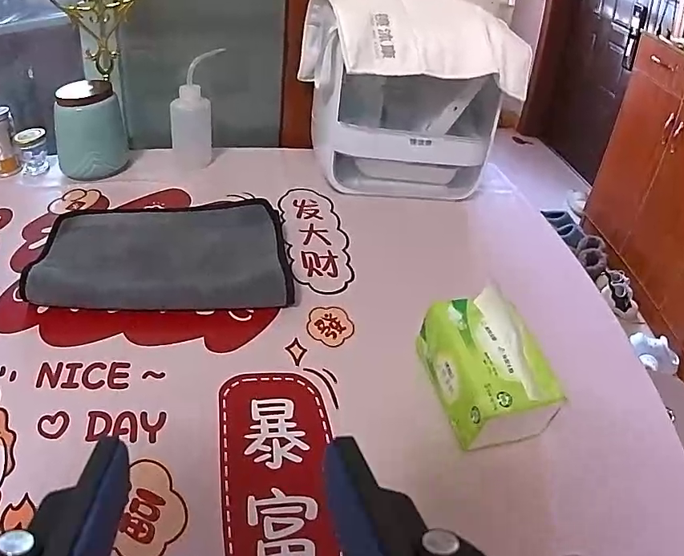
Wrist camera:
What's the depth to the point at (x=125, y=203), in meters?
0.63 m
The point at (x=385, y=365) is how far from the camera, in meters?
0.48 m
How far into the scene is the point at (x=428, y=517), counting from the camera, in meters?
0.36 m
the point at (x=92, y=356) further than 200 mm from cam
Yes
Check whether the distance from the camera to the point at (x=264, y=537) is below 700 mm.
Yes
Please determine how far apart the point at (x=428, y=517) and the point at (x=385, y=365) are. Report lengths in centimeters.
16 cm
